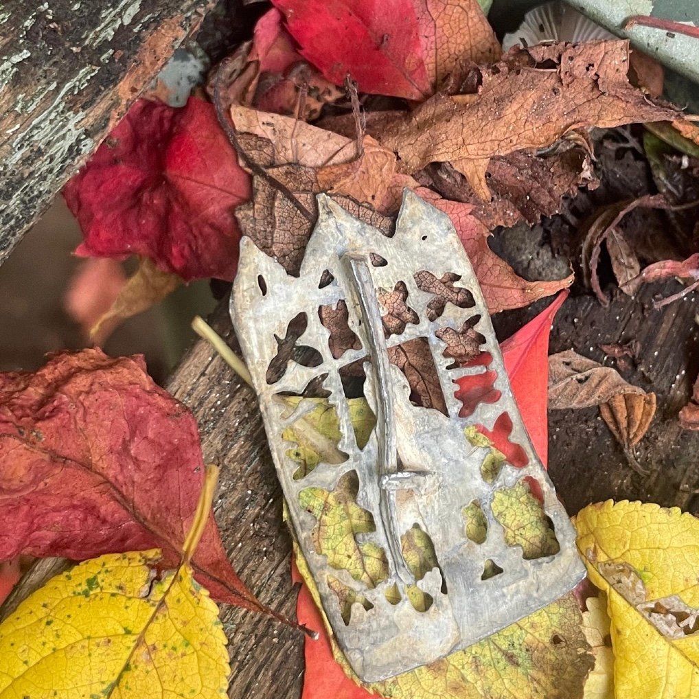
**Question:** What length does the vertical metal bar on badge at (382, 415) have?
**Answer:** Roughly 4.0 centimetres.

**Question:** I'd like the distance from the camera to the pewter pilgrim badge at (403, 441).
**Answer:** The pewter pilgrim badge at (403, 441) sits about 14.2 centimetres away.

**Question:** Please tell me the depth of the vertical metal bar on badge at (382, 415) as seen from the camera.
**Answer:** 14.0 centimetres from the camera.

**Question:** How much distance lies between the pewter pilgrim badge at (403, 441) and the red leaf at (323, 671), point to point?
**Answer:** roughly 3.0 centimetres

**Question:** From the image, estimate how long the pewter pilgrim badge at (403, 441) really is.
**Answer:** Roughly 5.8 centimetres at its longest.

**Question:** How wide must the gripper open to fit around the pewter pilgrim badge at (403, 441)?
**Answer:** Close to 3.0 centimetres.

